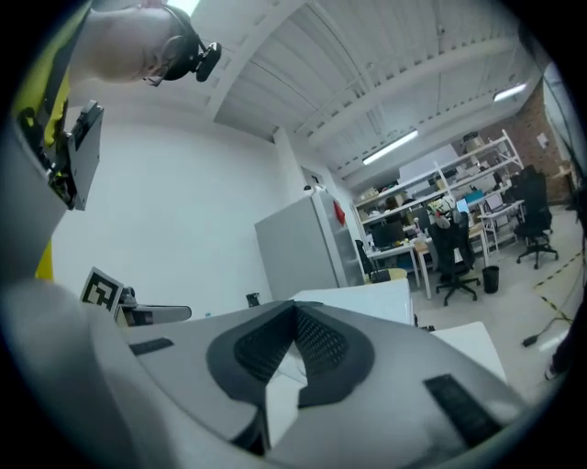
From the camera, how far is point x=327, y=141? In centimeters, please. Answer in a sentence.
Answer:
The range from the camera to point x=327, y=141 is 227.5 centimeters.
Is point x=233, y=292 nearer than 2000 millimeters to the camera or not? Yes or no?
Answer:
Yes.
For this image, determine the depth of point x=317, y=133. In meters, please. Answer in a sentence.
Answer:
From the viewpoint of this photo, point x=317, y=133 is 1.961 meters away.
